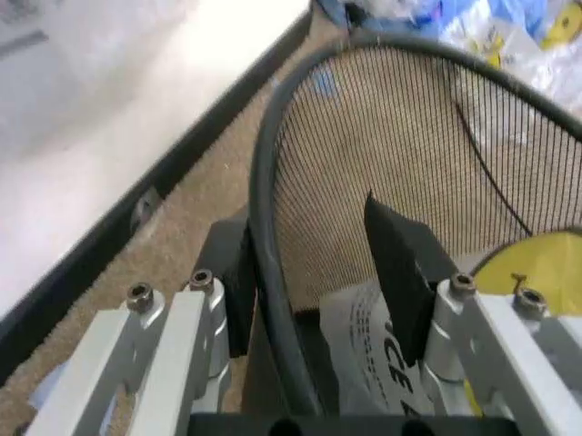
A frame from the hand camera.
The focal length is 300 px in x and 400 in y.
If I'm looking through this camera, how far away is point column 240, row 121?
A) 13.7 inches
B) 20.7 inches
B
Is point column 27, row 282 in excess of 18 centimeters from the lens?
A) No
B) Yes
B
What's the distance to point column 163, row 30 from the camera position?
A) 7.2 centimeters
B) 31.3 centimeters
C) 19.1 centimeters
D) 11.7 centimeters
B
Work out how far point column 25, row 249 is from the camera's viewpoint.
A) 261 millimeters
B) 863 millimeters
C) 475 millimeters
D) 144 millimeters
A
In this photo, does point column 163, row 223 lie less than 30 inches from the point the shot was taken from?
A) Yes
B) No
A
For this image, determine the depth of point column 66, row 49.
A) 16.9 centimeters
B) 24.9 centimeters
A
